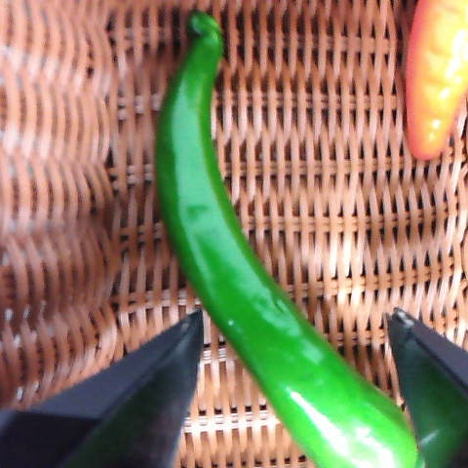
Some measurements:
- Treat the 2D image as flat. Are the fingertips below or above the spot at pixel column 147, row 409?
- The fingertips appear above the spot at pixel column 147, row 409 in the 2D image.
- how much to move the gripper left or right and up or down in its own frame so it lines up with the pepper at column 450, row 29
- In the end effector's frame, pointing the fingers straight at the pepper at column 450, row 29 calls for a shift of 5.2 centimetres to the right and 8.4 centimetres up.
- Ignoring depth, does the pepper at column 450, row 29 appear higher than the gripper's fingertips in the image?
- Yes.
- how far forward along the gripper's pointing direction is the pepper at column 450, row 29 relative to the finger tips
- The pepper at column 450, row 29 lies ahead of the gripper tips, along the gripper axis, by 4.9 centimetres.
